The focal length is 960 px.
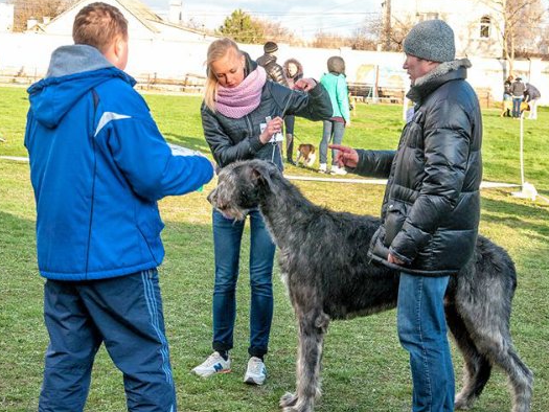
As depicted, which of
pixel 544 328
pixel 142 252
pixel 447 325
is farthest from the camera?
pixel 544 328

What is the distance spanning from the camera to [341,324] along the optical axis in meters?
8.54

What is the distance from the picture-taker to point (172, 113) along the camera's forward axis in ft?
99.2

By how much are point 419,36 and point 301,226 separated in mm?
1605

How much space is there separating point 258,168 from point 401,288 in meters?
1.38

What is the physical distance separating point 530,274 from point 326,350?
4636 mm

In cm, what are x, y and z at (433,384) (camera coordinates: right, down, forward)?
(89, 100, 536)

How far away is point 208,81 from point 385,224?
188 cm

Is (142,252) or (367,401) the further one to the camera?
(367,401)

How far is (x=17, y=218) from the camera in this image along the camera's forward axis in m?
13.4

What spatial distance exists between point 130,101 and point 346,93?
1561 cm

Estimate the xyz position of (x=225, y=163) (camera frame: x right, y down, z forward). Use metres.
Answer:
(-0.33, -0.29, 6.59)

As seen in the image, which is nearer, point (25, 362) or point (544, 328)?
point (25, 362)

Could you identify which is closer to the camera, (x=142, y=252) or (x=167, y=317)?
(x=142, y=252)

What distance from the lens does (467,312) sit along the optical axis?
596 cm

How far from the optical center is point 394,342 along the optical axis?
811 centimetres

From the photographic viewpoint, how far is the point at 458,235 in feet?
17.1

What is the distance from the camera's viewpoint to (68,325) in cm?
466

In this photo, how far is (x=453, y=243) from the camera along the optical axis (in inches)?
205

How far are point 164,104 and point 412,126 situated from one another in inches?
1193

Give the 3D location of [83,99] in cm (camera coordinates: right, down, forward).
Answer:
(-88, -49, 445)

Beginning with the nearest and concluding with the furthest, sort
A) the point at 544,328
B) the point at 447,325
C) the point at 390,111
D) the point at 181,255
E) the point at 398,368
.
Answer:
the point at 447,325, the point at 398,368, the point at 544,328, the point at 181,255, the point at 390,111

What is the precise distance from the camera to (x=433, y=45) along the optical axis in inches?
203
